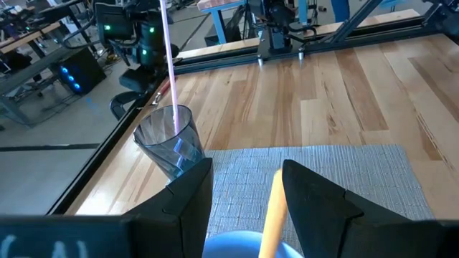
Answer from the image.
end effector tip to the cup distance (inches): 9.1
